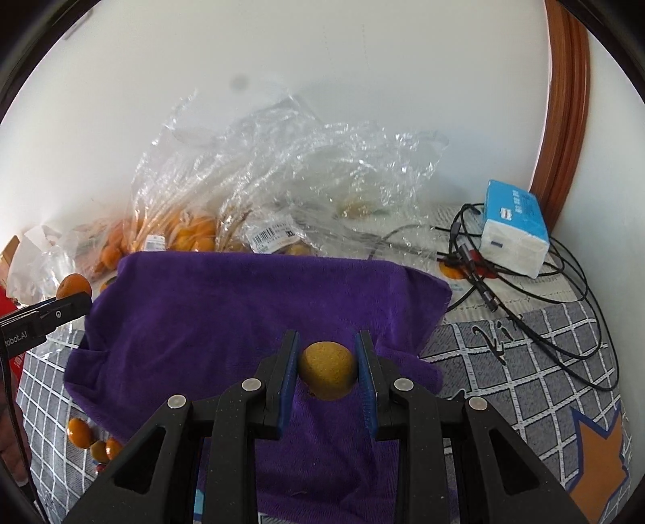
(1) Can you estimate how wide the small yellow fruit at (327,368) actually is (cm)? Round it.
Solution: About 2 centimetres.
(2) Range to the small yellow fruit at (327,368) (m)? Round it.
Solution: About 0.10 metres.
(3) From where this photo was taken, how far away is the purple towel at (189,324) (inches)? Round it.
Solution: About 9 inches.
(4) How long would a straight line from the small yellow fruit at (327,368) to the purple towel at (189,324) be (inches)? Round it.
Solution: About 7 inches.
